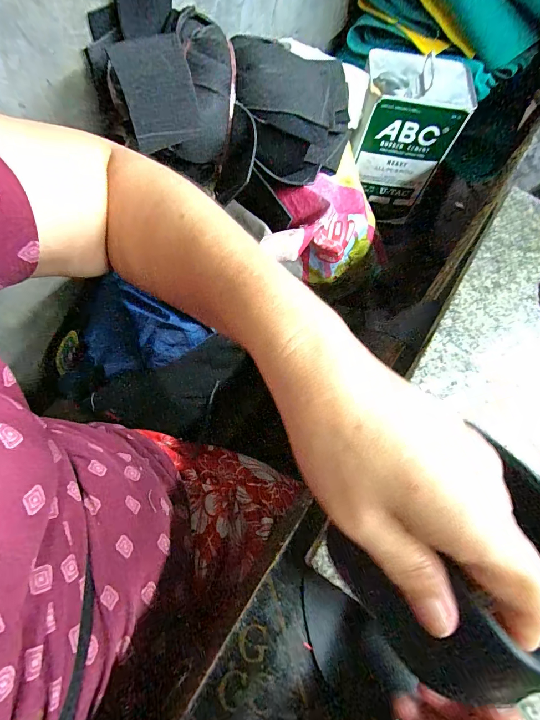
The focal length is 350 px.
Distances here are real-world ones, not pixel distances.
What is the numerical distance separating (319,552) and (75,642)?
0.547 ft

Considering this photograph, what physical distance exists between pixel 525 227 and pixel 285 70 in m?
0.309

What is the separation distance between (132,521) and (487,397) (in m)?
0.307

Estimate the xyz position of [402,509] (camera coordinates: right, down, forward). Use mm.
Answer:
(45, 51, 119)

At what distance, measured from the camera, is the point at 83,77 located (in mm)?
392

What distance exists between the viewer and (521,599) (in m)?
0.116

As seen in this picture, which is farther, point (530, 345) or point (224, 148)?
point (224, 148)

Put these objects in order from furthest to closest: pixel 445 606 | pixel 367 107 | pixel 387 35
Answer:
pixel 387 35
pixel 367 107
pixel 445 606

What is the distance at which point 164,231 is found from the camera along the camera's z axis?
0.200 meters

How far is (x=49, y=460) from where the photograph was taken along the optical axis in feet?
0.700

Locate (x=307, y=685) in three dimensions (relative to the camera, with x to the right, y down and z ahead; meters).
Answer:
(0.023, 0.196, 0.211)

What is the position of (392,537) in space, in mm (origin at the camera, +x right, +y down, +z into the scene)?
(45, 65, 128)

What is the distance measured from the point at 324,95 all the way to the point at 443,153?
251mm

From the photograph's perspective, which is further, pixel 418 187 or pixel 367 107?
pixel 418 187

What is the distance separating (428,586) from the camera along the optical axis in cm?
13.2

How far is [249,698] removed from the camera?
206mm

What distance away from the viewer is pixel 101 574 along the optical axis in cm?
26.5

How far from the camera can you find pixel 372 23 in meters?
0.660

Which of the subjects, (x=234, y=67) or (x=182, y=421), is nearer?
(x=234, y=67)

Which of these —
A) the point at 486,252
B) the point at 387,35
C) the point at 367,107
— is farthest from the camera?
the point at 387,35

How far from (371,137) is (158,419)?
52.1 cm

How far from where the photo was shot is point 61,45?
368 millimetres

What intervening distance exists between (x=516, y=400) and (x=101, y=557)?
34.3cm
